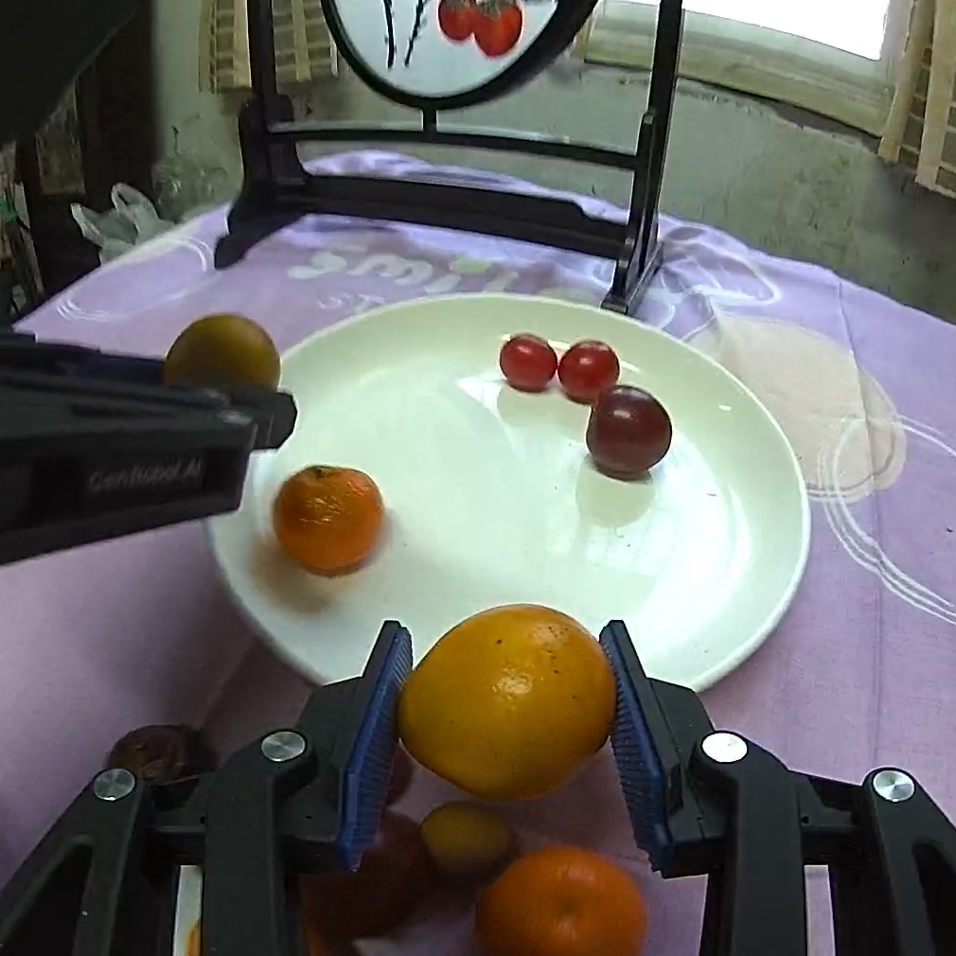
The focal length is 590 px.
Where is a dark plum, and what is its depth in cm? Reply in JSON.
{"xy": [628, 433], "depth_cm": 25.0}
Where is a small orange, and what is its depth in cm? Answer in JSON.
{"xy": [326, 517], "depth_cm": 20.4}
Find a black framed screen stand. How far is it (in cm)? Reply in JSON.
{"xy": [446, 186], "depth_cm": 41.4}
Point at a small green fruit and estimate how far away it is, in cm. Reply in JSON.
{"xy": [467, 835], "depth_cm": 14.4}
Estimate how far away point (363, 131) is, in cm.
39.4
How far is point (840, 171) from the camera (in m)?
0.743
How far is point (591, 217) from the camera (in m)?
0.385
